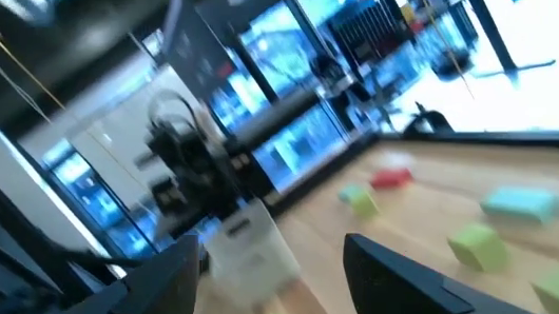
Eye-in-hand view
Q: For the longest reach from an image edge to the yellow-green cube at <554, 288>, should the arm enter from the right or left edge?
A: left
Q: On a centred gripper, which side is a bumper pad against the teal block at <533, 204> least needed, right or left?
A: left
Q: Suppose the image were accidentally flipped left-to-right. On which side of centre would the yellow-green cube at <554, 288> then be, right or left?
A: left
